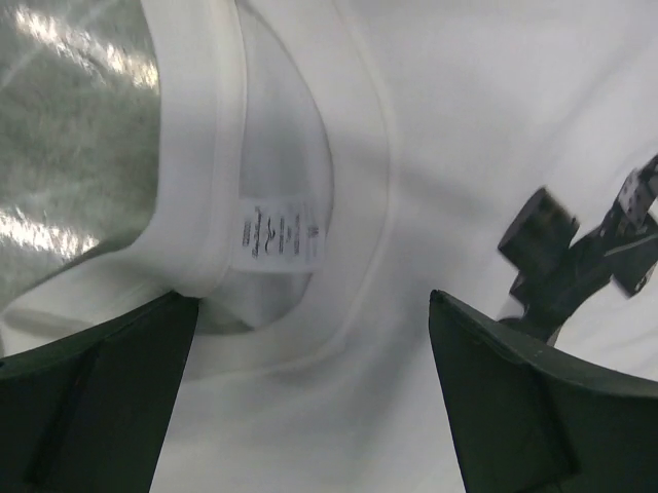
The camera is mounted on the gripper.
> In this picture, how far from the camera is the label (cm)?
That's 15.7 cm.
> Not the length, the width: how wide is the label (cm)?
Something like 3.5 cm.
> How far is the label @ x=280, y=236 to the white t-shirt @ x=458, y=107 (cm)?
approx 9.0 cm
